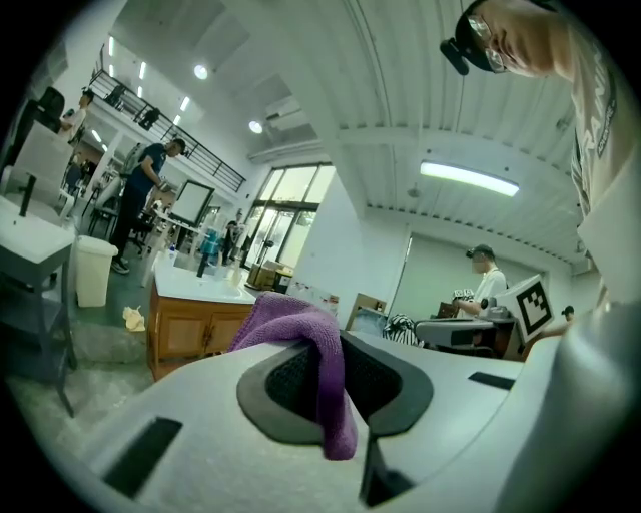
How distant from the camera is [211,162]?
460.6 centimetres

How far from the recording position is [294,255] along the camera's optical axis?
13.989ft

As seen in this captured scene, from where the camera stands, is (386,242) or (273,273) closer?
(386,242)

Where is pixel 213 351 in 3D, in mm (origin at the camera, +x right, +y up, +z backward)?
(-706, -598, -736)

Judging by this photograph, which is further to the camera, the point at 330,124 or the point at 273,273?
the point at 273,273

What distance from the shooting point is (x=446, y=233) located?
262.5 centimetres

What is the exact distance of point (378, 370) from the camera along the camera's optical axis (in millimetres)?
65

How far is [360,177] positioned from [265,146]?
562.5cm

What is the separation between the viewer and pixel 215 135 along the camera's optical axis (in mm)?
4146

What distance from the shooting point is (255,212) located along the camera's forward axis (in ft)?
18.004

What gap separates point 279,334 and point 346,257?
332.5 cm

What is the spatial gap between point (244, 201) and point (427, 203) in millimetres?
6325

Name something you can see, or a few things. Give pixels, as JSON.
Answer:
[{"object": "person", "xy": [140, 195]}, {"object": "strip light", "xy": [471, 179]}, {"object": "railed mezzanine", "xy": [154, 128]}]

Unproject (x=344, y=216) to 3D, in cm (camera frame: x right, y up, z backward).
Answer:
(44.9, 97.9, -366.2)

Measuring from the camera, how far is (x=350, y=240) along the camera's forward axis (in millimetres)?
3442

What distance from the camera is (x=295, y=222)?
460.8 cm

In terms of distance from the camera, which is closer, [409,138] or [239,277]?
[239,277]

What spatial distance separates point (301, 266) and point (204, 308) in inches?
121.90
